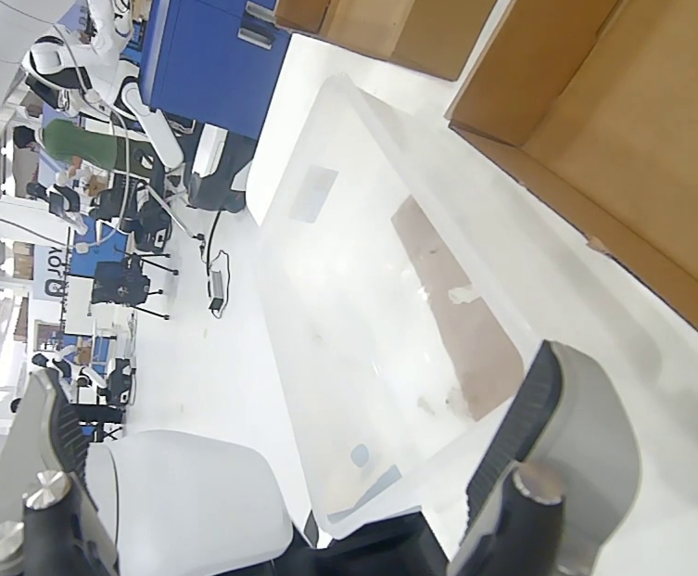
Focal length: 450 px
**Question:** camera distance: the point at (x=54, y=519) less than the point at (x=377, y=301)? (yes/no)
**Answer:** yes

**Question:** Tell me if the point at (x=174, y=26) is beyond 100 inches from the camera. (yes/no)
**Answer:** no

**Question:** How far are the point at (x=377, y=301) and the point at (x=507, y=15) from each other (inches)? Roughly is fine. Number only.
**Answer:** 9

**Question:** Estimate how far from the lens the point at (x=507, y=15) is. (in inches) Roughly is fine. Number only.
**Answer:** 11

